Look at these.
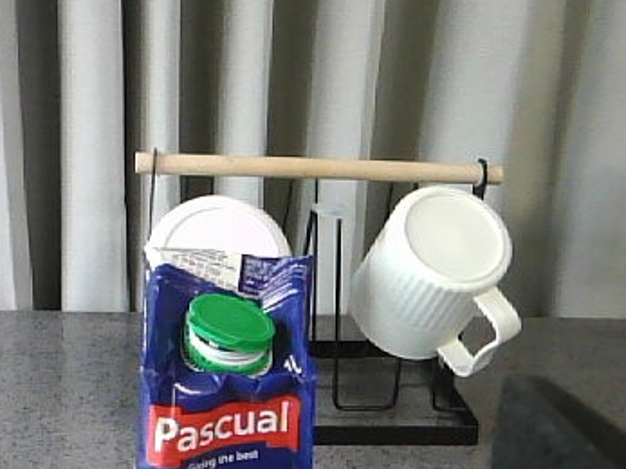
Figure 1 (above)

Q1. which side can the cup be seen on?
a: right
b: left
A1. a

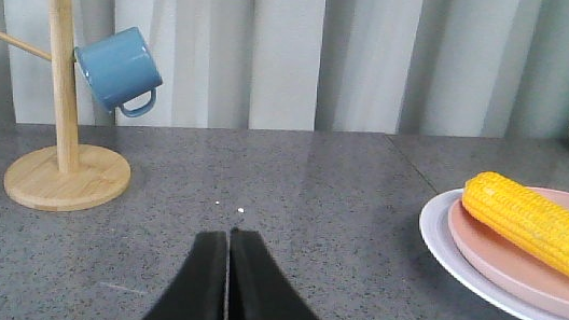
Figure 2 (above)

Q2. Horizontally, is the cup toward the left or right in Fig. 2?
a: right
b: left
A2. b

